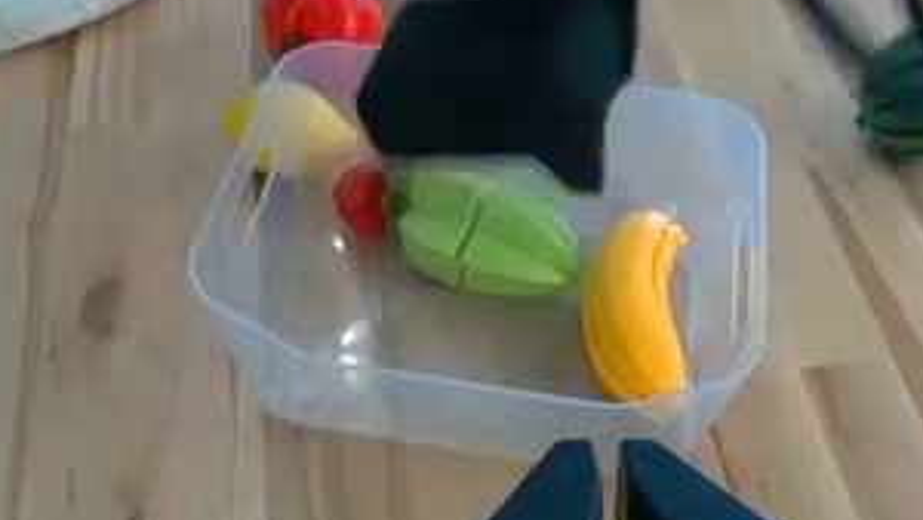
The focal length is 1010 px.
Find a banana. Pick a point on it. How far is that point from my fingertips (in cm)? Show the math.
Where the fingertips would meet: at (613, 483), depth ≈ 10.9 cm
Banana: at (632, 336), depth ≈ 39.6 cm
Forward = object depth − fingertip depth = 39.6 − 10.9 = 28.7 cm
Right of the fingertips ≈ 3.5 cm
Down from the fingertips ≈ -0.9 cm
Distance = √(forward² + right² + down²) = √(28.7² + 3.5² + (-0.9)²) = 28.9 cm
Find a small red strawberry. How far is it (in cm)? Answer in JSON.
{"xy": [364, 186], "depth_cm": 45.2}
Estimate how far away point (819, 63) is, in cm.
55.7
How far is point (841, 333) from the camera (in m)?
0.446
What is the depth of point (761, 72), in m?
0.548
